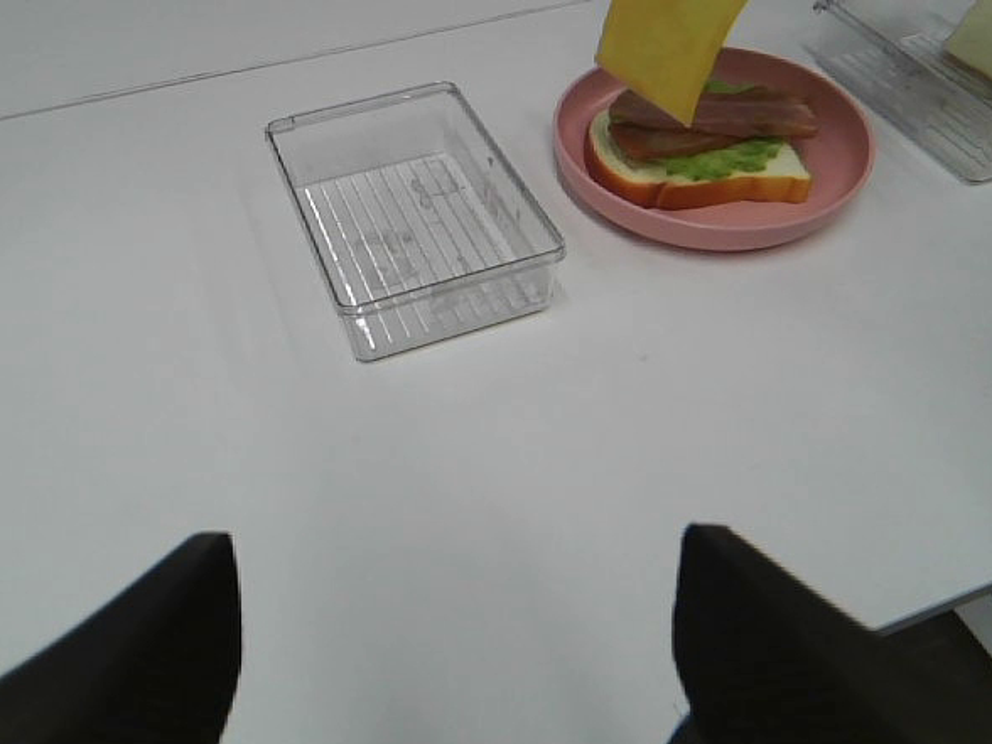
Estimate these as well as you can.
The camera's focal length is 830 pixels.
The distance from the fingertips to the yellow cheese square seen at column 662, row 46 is 44.9 cm.
